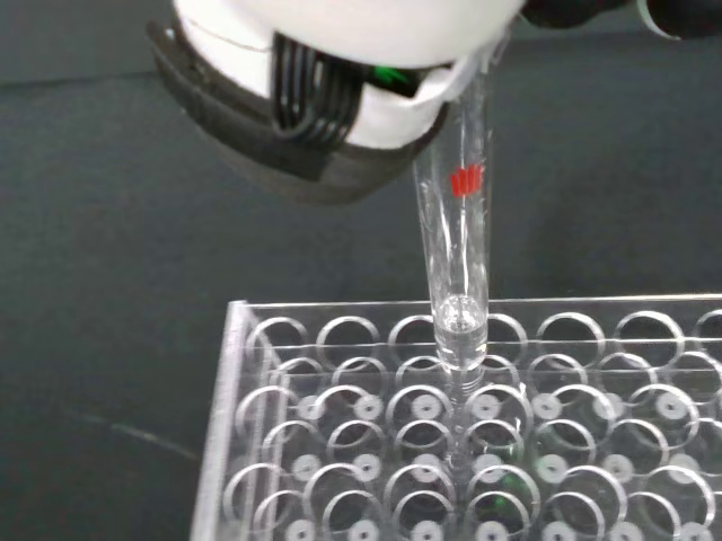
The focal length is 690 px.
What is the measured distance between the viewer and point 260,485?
247 mm

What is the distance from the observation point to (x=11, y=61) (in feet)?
1.370

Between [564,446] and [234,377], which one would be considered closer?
[234,377]

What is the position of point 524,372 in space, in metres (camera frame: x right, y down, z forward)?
(0.062, 0.039, 0.269)

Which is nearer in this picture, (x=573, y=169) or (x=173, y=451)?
(x=173, y=451)

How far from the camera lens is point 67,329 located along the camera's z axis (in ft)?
1.055

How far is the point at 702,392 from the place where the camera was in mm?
263

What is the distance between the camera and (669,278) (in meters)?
0.301

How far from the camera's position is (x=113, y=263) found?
33.7 cm

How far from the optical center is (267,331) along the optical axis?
0.870ft

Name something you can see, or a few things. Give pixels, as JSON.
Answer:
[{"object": "clear glass test tube", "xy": [455, 255]}]

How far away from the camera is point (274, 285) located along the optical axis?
0.320 m

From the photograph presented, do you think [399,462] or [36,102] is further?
[36,102]

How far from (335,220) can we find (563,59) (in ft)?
0.501

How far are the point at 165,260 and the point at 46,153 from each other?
4.14 inches

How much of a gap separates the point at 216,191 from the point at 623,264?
0.199m

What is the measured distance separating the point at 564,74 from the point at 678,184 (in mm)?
85

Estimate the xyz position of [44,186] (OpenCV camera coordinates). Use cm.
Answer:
(-16.8, -4.5, 36.6)
